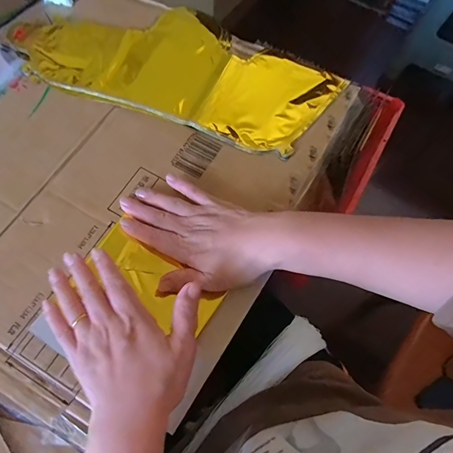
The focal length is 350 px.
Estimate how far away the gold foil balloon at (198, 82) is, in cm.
45.0
